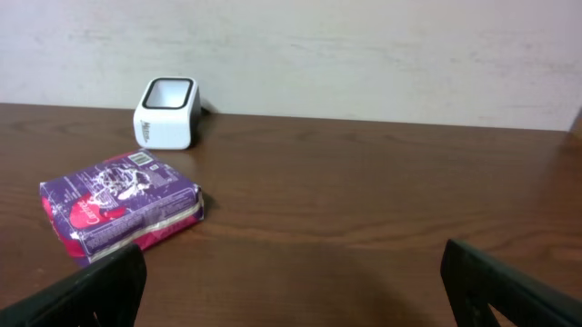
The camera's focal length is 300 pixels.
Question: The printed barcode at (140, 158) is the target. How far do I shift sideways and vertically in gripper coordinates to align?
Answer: Left: 17.9 cm, down: 7.1 cm.

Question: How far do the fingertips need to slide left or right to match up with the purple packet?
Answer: Left: 15.7 cm.

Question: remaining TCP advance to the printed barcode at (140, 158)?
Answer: 24.9 cm.

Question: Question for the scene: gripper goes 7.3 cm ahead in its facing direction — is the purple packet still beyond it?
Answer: Yes.

